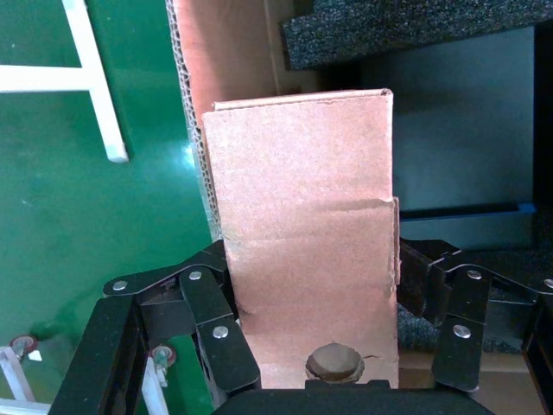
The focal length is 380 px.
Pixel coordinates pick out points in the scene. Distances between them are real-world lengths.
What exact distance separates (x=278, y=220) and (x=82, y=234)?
144.8 cm

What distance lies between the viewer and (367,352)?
135 millimetres

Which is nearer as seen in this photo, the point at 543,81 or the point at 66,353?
the point at 543,81

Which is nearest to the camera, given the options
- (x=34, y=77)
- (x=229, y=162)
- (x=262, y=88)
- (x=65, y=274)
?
(x=229, y=162)

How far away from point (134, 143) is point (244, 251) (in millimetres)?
1145

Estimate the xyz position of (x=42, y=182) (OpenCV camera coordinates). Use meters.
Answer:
(-0.805, -0.085, 1.336)

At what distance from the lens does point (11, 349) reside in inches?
61.42

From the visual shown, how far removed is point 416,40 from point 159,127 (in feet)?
3.13

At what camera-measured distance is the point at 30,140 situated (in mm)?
1278

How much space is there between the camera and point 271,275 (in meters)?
0.13

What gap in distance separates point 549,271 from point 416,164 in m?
0.17

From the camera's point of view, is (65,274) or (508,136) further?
(65,274)

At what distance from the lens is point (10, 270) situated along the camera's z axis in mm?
1576

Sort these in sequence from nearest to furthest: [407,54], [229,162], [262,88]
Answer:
[229,162] → [262,88] → [407,54]

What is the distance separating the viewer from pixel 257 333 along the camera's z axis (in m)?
0.14

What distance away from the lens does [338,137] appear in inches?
4.41

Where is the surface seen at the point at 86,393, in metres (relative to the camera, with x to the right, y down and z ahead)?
(-0.040, 0.039, 0.081)

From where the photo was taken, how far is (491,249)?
1.281 ft

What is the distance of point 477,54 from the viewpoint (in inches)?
14.30

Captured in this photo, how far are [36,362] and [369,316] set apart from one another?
6.864 feet

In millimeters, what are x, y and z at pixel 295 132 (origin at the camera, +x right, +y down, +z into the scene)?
(6, -22, 113)
